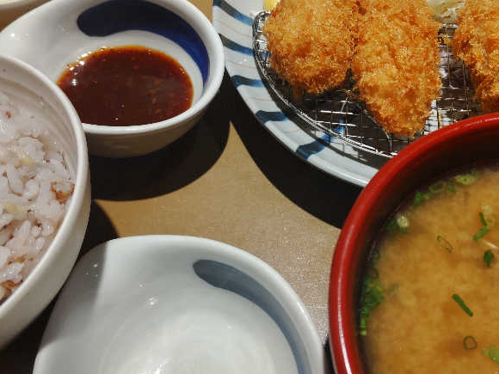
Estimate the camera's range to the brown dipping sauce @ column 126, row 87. About 30.7 cm
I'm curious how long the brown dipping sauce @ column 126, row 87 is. About 6.5 cm
